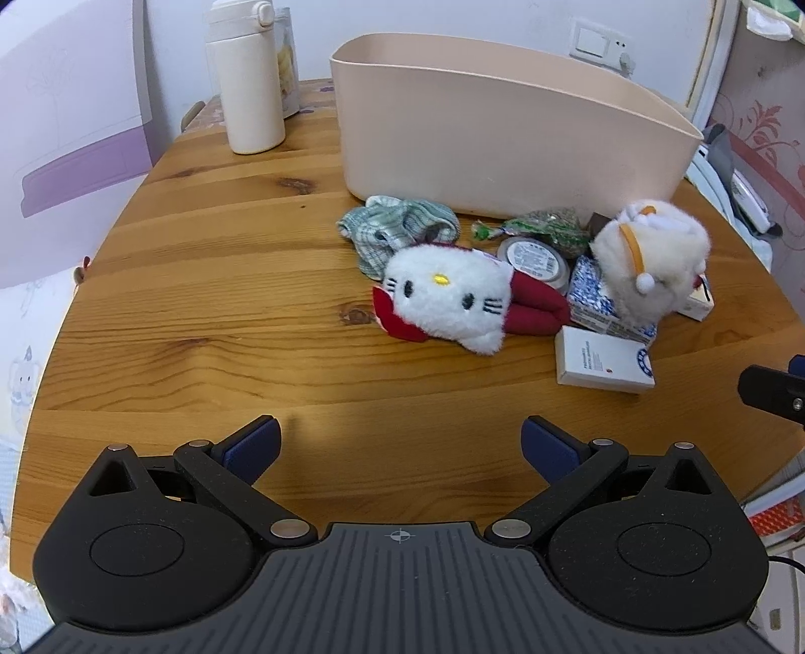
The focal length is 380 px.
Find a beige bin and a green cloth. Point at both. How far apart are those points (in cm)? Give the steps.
Beige bin: pixel (484, 128), depth ≈ 20.7 cm
Green cloth: pixel (387, 226), depth ≈ 19.7 cm
Offset across the image ≈ 9.2 cm
Depth offset = 20.7 - 19.7 = 1.0 cm
Straight-line distance = √(offset across the image² + depth offset²) = √(9.2² + 1.0²) = 9.3 cm
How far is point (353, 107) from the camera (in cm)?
20.9
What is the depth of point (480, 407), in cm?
18.3
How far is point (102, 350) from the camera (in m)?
0.191
